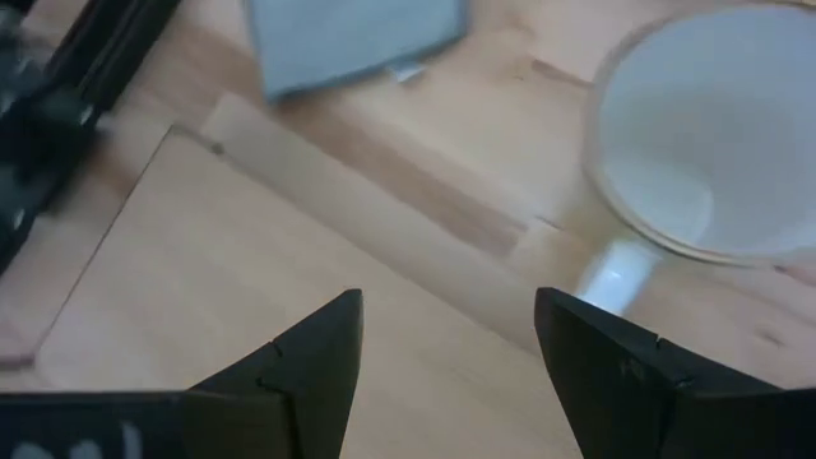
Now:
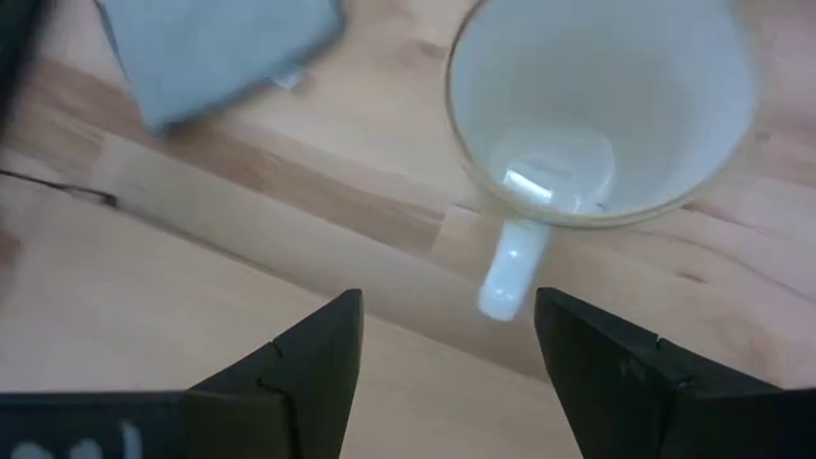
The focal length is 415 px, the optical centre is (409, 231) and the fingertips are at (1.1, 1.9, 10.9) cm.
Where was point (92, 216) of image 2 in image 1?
[200, 160]
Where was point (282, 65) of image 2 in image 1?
[400, 59]
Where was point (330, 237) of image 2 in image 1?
[414, 225]
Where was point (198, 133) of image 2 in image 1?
[306, 106]
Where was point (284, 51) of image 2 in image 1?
[411, 46]
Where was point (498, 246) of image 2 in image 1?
[595, 264]
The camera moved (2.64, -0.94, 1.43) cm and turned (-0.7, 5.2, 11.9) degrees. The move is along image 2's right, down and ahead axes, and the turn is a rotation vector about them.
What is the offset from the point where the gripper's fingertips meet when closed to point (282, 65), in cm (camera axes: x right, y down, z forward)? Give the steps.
Match in image 1: (400, 59)
Lens distortion: small
Without the rotation = (400, 59) rotated by (0.7, -5.2, -11.9) degrees = (326, 61)
Disparity in x = 326 - 282 = 44 px
Pixels from centre = 326 - 409 = -83 px
Depth = (focal length × move right - pixels from centre × move ahead) / disparity = (415 × 2.64 - (-83) × 1.43) / 44 = (1095.6 - (-118.69)) / 44 = 1214.29 / 44 = 27.6 cm
Right of the camera = (x - centre x) × depth / focal length = (282 - 409) × 27.6 / 415 = -8.4 cm
Down from the camera = (y - centre y) × depth / focal length = (65 - 231) × 27.6 / 415 = -11.0 cm
From the fingertips = (right, down, depth) - fingertips = (-8.4, -11.0, 27.6) - (1.1, 1.9, 10.9) = (-9.5, -12.9, 16.7) cm
Would closing now pinch that exact spot? no
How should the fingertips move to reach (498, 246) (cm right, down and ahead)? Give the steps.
Match in image 1: (595, 264)
Lens distortion: small
Without the rotation = (595, 264) rotated by (0.7, -5.2, -11.9) degrees = (554, 224)
Disparity in x = 554 - 498 = 56 px
Pixels from centre = 554 - 409 = 145 px
Depth = (focal length × move right - pixels from centre × move ahead) / disparity = (415 × 2.64 - 145 × 1.43) / 56 = (1095.6 - 207.35) / 56 = 888.25 / 56 = 15.9 cm
Right of the camera = (x - centre x) × depth / focal length = (498 - 409) × 15.9 / 415 = 3.4 cm
Down from the camera = (y - centre y) × depth / focal length = (246 - 231) × 15.9 / 415 = 0.6 cm
From the fingertips = (right, down, depth) - fingertips = (3.4, 0.6, 15.9) - (1.1, 1.9, 10.9) = (2.3, -1.3, 5.0) cm
Would closing now pinch that exact spot? no
